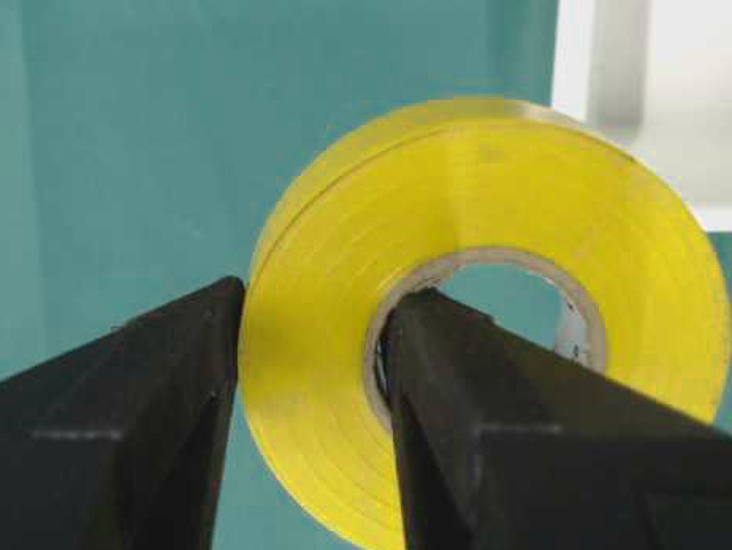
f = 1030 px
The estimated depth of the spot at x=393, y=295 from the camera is 14 cm.
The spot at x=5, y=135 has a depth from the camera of 33 cm.
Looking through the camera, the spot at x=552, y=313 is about 37 cm away.
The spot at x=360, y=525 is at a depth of 15 cm.
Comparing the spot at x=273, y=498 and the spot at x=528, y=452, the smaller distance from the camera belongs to the spot at x=528, y=452.
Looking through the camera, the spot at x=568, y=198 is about 14 cm away.
